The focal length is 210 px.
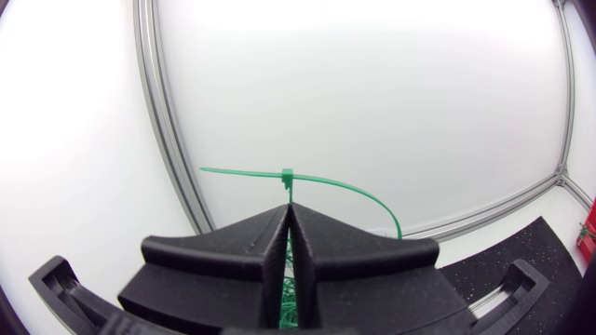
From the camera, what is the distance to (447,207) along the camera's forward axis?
1.326 feet

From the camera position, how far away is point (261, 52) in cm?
32.8

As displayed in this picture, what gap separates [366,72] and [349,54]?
0.04 m

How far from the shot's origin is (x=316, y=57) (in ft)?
1.06

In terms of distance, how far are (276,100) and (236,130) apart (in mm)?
96

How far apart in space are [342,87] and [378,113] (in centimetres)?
8.1

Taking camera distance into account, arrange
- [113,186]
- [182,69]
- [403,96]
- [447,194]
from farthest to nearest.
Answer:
[447,194] > [182,69] > [403,96] > [113,186]

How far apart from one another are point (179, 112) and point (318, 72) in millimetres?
281

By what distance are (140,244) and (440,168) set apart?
60.5 cm

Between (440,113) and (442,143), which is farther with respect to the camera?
(442,143)

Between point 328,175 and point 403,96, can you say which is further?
point 328,175

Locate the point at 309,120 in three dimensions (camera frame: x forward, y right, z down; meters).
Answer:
(0.365, 0.036, -0.054)

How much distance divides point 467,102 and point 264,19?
16.79 inches

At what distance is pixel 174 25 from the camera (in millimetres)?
317

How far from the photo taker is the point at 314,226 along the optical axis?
6.8 cm

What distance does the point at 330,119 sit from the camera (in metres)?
0.36

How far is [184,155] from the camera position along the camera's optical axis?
397 mm

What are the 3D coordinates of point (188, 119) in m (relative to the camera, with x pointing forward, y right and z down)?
(0.388, -0.202, -0.065)

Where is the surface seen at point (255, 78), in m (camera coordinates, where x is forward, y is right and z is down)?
(0.347, -0.058, -0.126)

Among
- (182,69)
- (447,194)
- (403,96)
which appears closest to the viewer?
(403,96)

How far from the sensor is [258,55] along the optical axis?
33.0 cm

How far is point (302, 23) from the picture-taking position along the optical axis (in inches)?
11.92

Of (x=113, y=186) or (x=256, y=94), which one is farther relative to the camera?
(x=256, y=94)
